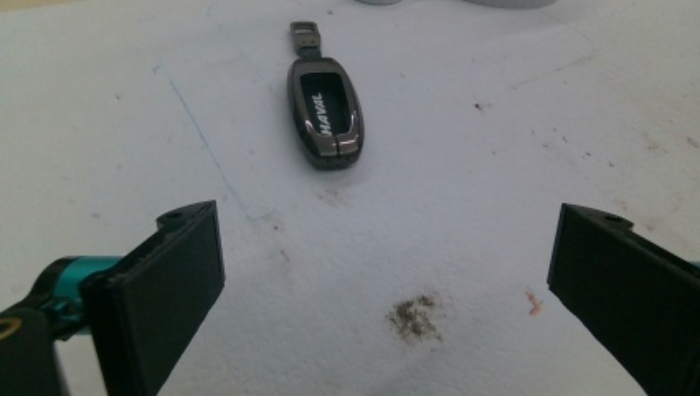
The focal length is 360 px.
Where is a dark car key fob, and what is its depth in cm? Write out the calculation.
Location: (324, 103)
Edges: (289, 102), (352, 86)
Size in the image = √((352 - 289)² + (102 - 86)²) = 65 px
Actual size ≈ 3.9 cm
Distance from the camera = focal length × actual size / size in the image = 360 × 3.9 / 65 = 21.6 cm
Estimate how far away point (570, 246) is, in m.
0.090
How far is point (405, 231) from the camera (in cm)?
17.7
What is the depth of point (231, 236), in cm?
16.7
